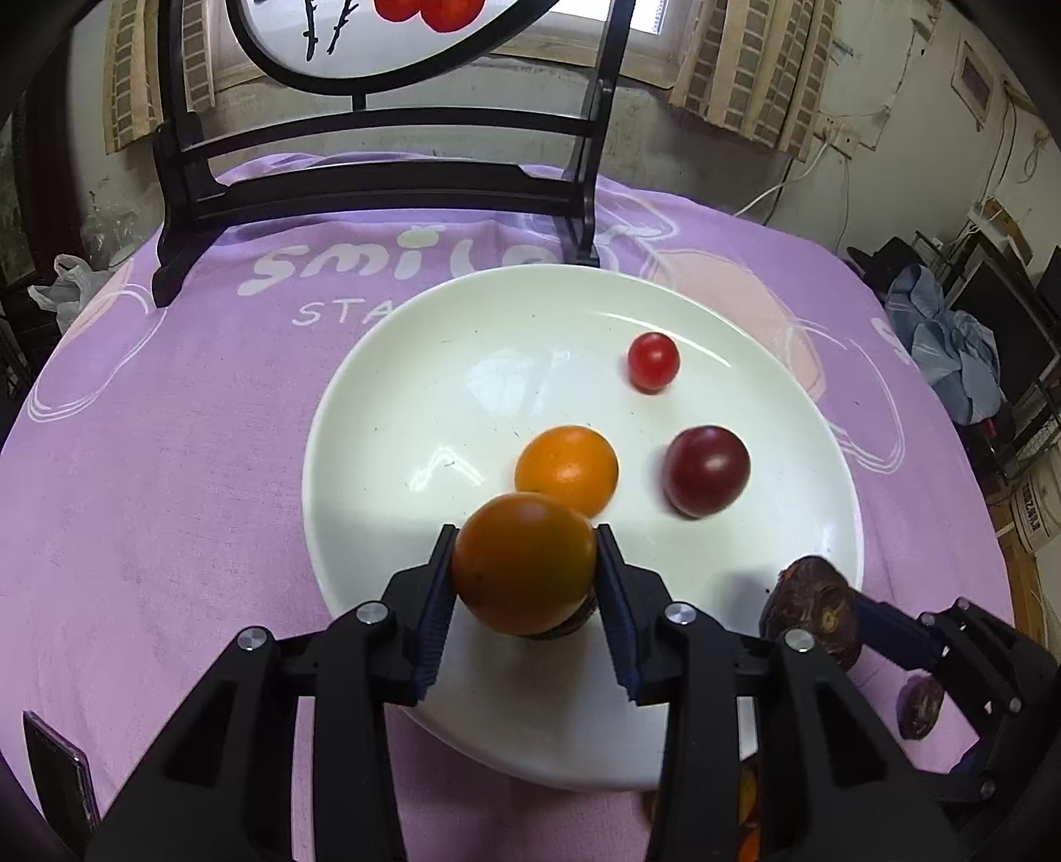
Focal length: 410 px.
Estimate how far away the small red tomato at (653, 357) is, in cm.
21.5
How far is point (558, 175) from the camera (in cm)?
36.9
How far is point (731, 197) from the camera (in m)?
0.817
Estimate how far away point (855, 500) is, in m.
0.157
